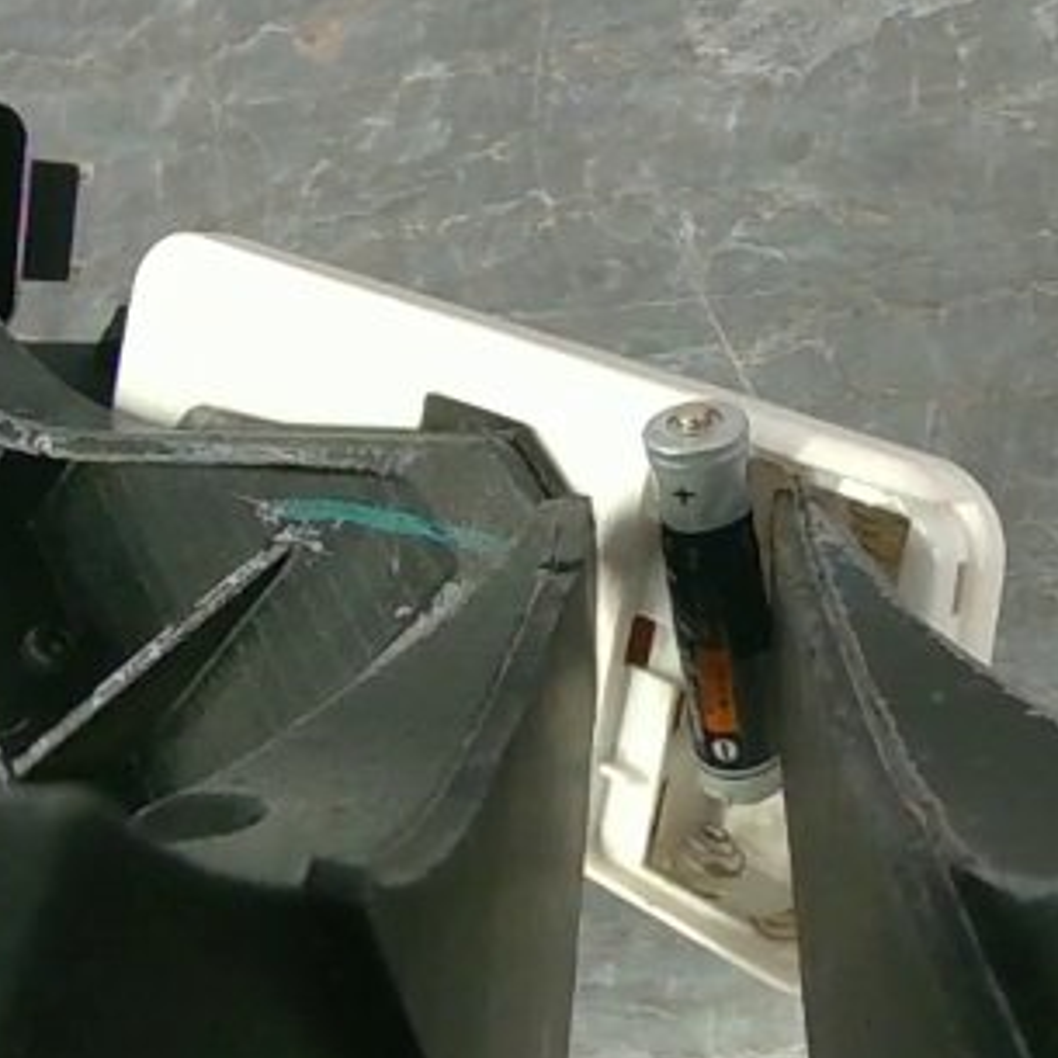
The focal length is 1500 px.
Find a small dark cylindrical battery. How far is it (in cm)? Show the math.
Location: (698, 449)
Endpoints: (692, 403), (742, 802)
Size in pixels = √((742 − 692)² + (802 − 403)²) = 402 px
True size ≈ 4.0 cm
Depth = focal length × true size ÷ size in pixels = 1500 × 4.0 ÷ 402 = 14.9 cm
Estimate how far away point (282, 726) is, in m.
0.175
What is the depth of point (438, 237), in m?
0.541
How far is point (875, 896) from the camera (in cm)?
6.6
